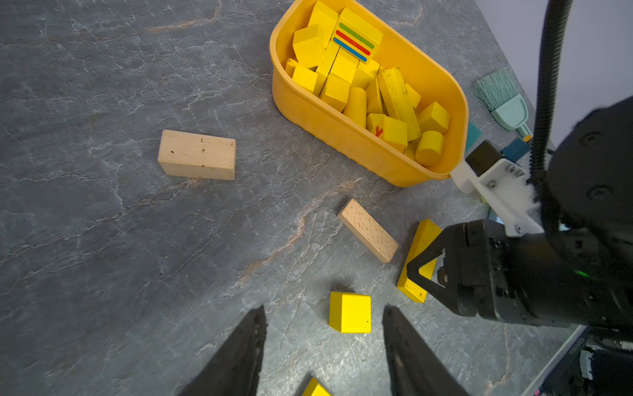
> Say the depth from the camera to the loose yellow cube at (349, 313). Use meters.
0.201 m
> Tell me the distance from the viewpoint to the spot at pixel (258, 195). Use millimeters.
234 mm
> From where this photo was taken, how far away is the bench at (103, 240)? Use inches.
7.1 in
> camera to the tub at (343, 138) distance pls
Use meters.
0.243 m
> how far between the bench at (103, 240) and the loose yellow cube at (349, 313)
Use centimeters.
21.5 cm
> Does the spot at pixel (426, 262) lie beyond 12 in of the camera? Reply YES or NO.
NO
